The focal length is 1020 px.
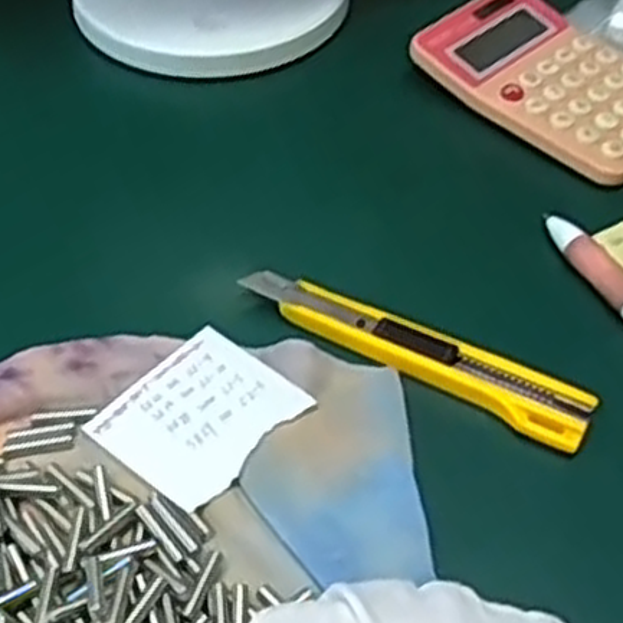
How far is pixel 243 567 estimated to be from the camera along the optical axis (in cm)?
30.2

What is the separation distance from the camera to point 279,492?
32.0 centimetres

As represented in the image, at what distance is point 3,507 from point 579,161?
0.882 feet

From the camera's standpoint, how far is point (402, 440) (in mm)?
336

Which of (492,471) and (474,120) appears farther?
(474,120)

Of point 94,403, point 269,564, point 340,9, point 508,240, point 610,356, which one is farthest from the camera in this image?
point 340,9

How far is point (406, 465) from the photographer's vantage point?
32.9cm

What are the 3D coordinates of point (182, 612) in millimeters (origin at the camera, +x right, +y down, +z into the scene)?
(-37, 85, 284)

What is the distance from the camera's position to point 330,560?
304 mm

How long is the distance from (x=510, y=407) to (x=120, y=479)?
0.427 ft

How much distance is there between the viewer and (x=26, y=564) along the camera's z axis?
29.6 cm

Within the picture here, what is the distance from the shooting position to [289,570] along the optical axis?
301mm

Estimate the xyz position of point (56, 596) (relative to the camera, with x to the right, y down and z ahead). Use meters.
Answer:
(-0.074, 0.083, 0.289)

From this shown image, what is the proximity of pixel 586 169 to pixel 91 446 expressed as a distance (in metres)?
0.234

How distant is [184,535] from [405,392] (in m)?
0.095

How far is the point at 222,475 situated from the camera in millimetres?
320

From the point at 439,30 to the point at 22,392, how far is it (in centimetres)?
25.2

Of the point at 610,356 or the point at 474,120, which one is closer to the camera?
the point at 610,356

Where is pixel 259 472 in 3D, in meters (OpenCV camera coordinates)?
(-0.017, 0.052, 0.324)

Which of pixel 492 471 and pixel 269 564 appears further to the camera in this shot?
pixel 492 471

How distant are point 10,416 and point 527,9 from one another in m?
0.311

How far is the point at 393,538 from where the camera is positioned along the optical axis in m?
0.309

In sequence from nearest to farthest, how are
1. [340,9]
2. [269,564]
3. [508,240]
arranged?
1. [269,564]
2. [508,240]
3. [340,9]
